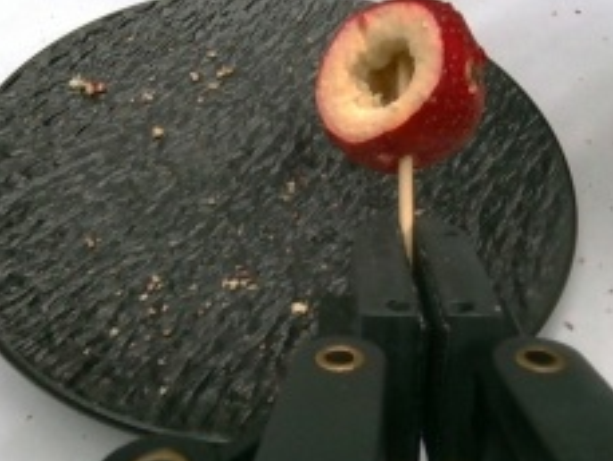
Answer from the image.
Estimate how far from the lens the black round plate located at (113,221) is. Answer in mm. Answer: Approx. 195 millimetres.
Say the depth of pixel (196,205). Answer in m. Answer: Approx. 0.204 metres.
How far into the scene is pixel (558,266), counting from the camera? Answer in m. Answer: Approx. 0.179 metres.
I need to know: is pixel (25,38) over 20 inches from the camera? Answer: Nope.
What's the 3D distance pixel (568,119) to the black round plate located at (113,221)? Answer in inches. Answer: Approx. 7.9 inches.
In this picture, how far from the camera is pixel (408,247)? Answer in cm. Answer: Approx. 8.8 centimetres.
